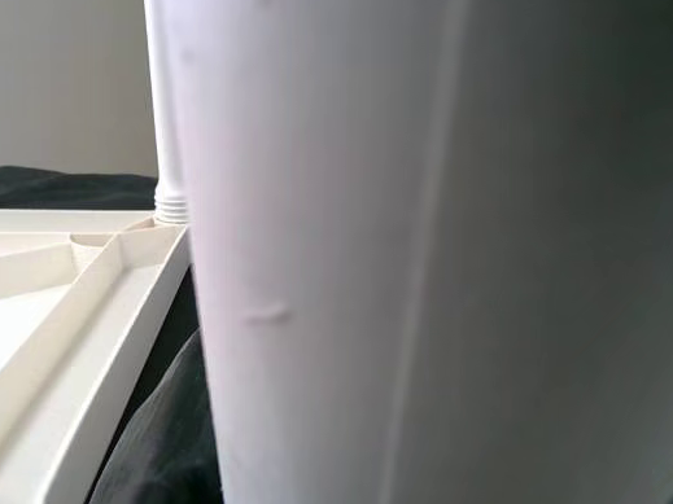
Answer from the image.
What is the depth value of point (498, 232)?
1.7 inches.

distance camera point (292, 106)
1.7 inches.

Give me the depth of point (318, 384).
2.0 inches.

